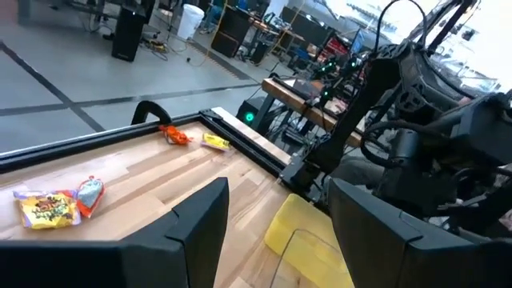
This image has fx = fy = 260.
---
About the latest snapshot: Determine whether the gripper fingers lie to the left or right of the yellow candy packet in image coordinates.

Right

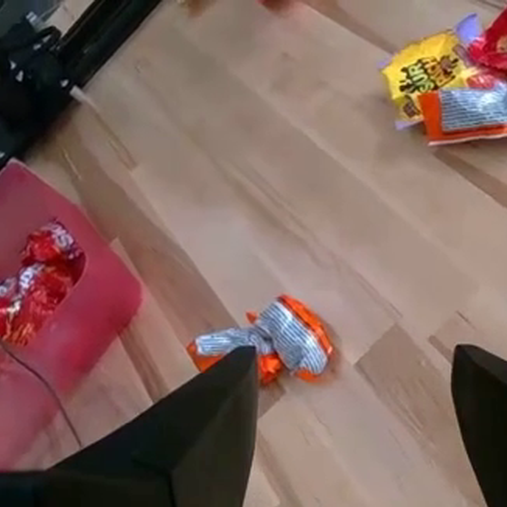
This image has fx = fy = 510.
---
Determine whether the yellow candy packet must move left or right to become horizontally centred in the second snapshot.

Left

